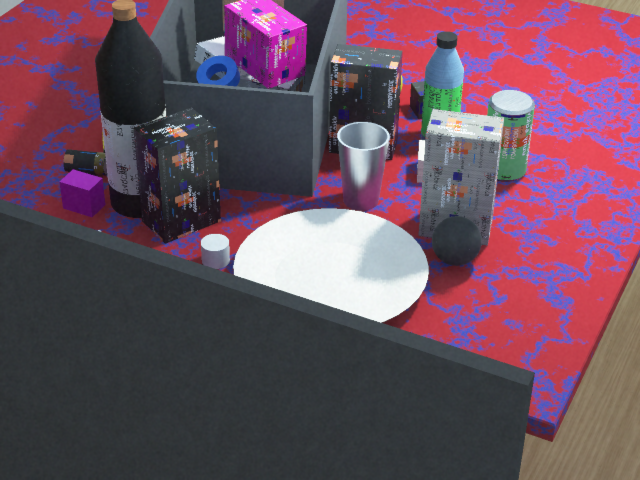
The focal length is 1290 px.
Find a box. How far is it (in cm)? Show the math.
Location: (178, 174)
Opposite edges: (173, 114), (184, 235)
Size in pixels = sqrt((184 - 173)^2 + (235 - 114)^2) = 121 px
Physical size: about 17.0 cm
Depth = focal length * physical size / size in pixels = 1290 * 17.0 / 121 = 181.2 cm
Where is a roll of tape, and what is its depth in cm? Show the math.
Location: (216, 67)
Opposite edges: (198, 68), (238, 72)
Size in pixels = sqrt((238 - 198)^2 + (72 - 68)^2) = 40 px
Physical size: about 6.2 cm
Depth = focal length * physical size / size in pixels = 1290 * 6.2 / 40 = 199.9 cm
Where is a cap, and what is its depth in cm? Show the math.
Location: (215, 251)
Opposite edges: (201, 251), (228, 251)
Size in pixels = 228 - 201 = 27 px
Physical size: about 3.6 cm
Depth = focal length * physical size / size in pixels = 1290 * 3.6 / 27 = 172.0 cm
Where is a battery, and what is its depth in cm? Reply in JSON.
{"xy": [85, 162], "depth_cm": 188.3}
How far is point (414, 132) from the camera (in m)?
2.004
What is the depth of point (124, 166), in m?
1.768
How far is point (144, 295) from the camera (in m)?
1.373
